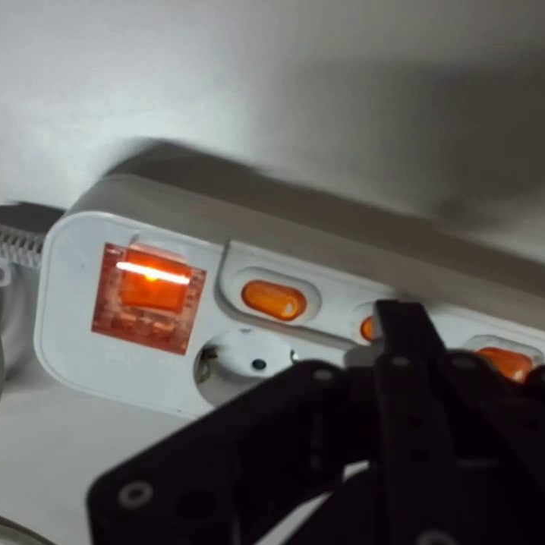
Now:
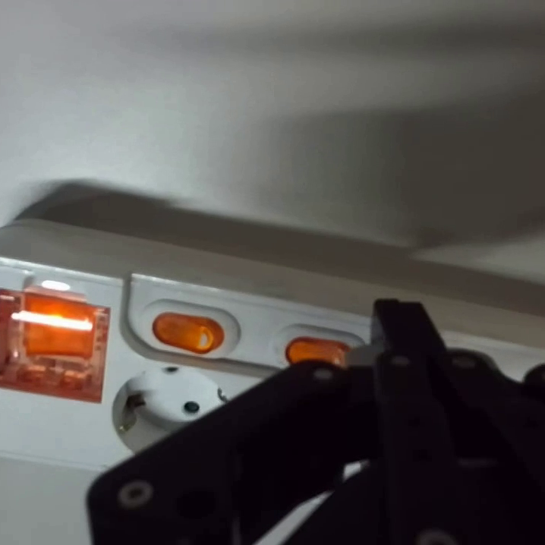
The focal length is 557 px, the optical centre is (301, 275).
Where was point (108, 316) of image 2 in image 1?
[204, 277]
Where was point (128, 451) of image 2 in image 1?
[203, 402]
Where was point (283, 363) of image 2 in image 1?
[356, 336]
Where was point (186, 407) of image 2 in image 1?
[254, 363]
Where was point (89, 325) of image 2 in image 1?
[183, 283]
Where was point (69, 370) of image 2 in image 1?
[157, 322]
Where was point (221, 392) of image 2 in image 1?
[293, 354]
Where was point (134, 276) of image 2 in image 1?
[232, 243]
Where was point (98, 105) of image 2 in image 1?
[205, 70]
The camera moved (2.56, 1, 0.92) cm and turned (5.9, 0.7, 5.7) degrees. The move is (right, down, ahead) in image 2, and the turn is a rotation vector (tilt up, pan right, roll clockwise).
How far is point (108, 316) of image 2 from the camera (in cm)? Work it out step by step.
In image 1: (204, 277)
Lens distortion: small
Corrected for the turn = (204, 277) rotated by (-5.9, -0.7, -5.7) degrees = (200, 345)
Shift in x = 200 - 108 = 92 px
Pixels from centre = 200 - 301 = -101 px
Depth = (focal length × move right - pixels from centre × move ahead) / shift = (557 × 2.56 - (-101) × 0.92) / 92 = (1425.92 - (-92.92)) / 92 = 1518.84 / 92 = 16.5 cm
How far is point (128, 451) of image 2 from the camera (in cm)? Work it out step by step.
In image 1: (203, 402)
Lens distortion: small
Corrected for the turn = (203, 402) rotated by (-5.9, -0.7, -5.7) degrees = (209, 474)
Shift in x = 209 - 128 = 81 px
Pixels from centre = 209 - 301 = -92 px
Depth = (focal length × move right - pixels from centre × move ahead) / shift = (557 × 2.56 - (-92) × 0.92) / 81 = (1425.92 - (-84.64)) / 81 = 1510.56 / 81 = 18.6 cm
